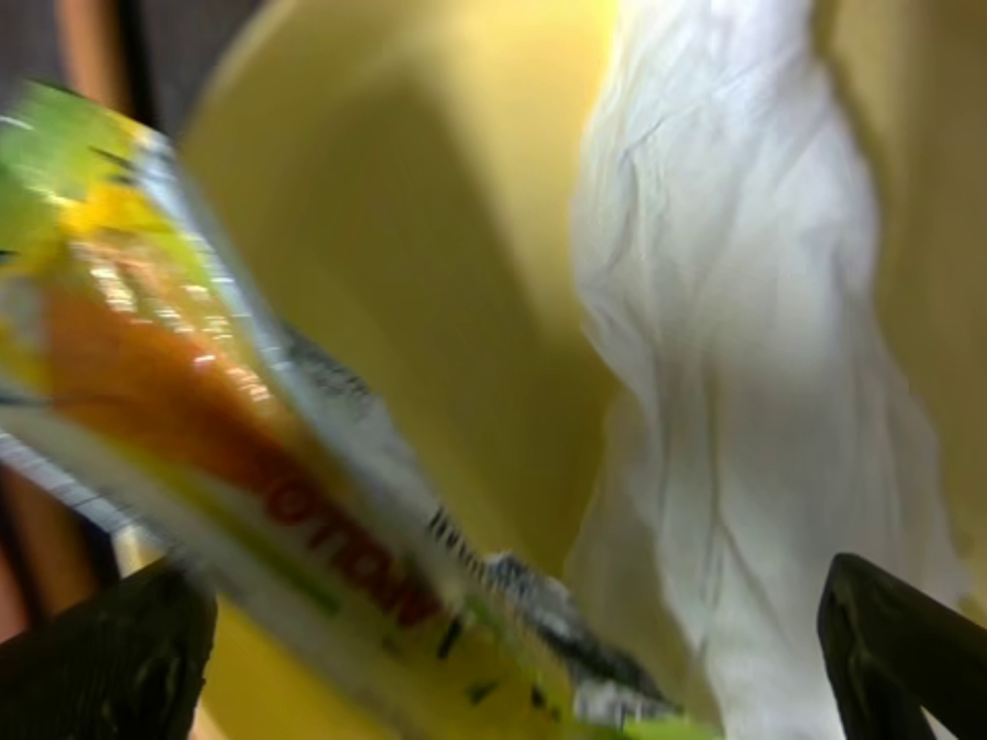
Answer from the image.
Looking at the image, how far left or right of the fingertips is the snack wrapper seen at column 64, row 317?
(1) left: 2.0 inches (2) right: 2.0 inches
1
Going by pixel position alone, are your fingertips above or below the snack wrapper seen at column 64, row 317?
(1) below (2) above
1
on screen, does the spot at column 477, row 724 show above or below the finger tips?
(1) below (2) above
1
